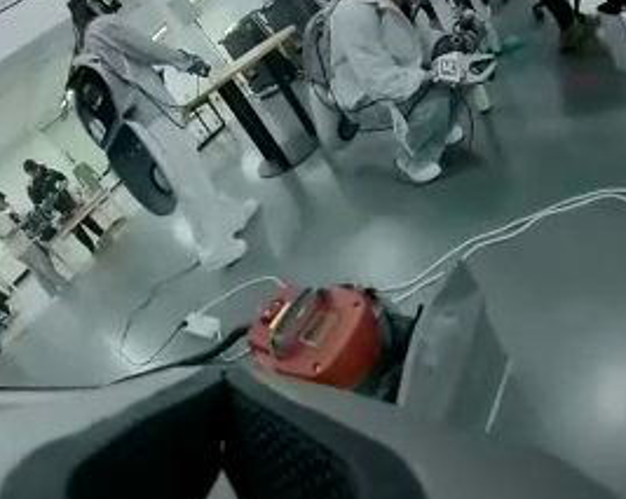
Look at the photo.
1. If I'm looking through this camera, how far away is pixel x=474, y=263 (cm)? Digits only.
107
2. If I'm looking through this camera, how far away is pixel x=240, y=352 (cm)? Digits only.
130
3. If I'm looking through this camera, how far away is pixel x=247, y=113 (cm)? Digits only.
211
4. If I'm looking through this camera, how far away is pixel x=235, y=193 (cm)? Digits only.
255
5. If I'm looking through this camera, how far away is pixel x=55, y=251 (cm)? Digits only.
357
